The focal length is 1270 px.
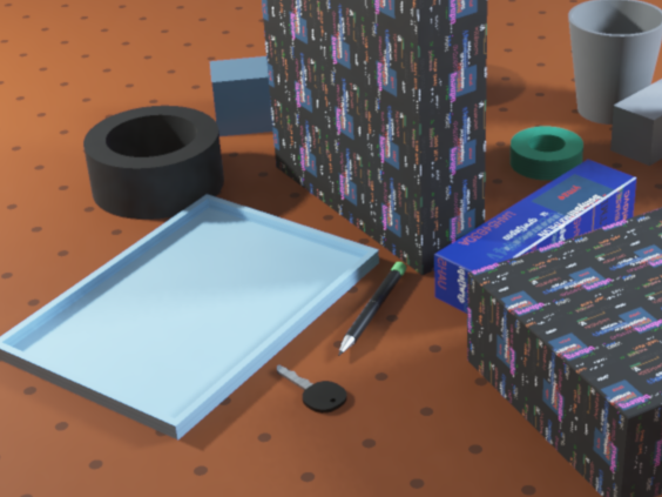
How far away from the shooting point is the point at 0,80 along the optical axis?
1291 millimetres

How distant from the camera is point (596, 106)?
113.8 cm

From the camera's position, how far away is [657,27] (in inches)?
43.13

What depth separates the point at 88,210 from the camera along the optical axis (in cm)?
106.4

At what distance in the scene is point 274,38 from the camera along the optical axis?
1.03 meters

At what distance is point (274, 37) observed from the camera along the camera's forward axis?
3.374 feet

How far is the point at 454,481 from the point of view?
30.29 inches

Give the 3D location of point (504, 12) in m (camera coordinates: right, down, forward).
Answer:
(0.188, -0.256, 1.375)

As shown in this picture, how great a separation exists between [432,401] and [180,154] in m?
0.33

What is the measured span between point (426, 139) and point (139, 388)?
0.26m

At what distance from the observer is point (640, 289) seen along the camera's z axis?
31.52 inches

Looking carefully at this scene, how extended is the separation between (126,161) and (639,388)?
1.592 feet

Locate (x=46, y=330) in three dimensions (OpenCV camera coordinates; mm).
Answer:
(-204, 59, 919)

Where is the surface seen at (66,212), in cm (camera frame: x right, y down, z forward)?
(-21.9, -3.0, 106.4)

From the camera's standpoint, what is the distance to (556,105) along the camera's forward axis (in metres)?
1.18

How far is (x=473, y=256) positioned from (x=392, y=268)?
0.07 metres
